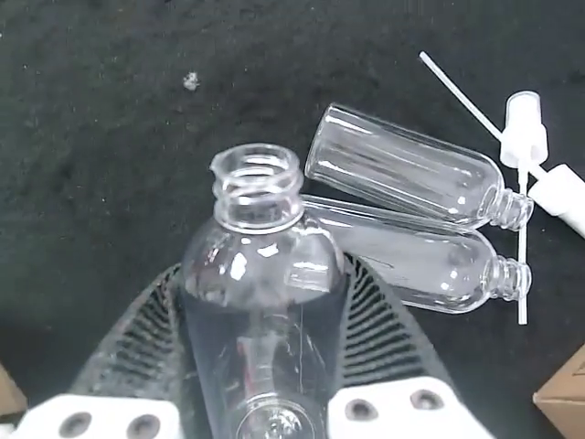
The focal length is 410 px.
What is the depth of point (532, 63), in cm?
27.2
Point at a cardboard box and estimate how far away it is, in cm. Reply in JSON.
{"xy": [559, 398], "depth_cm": 17.5}
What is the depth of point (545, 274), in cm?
21.6
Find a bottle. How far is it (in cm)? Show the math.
Location: (407, 171)
Edges: (314, 140), (531, 213)
Apparent span = √((531 − 314)² + (213 − 140)²) = 229 px
Physical span ≈ 11.0 cm
Depth = focal length × physical span / apparent span = 410 × 11.0 / 229 = 19.7 cm
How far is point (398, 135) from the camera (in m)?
0.206
